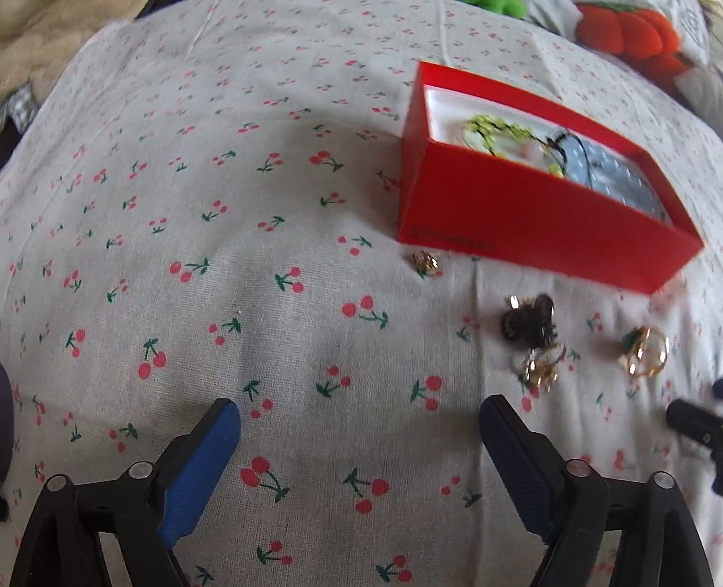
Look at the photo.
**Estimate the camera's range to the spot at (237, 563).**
80 mm

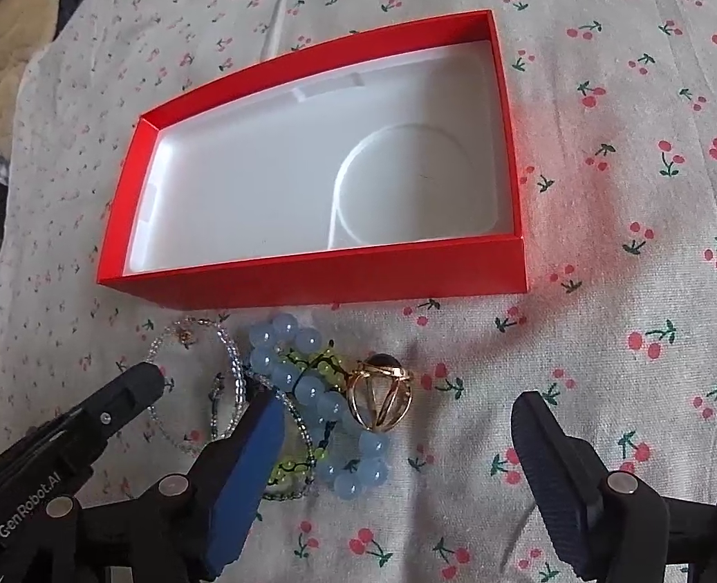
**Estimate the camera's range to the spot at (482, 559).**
127 mm

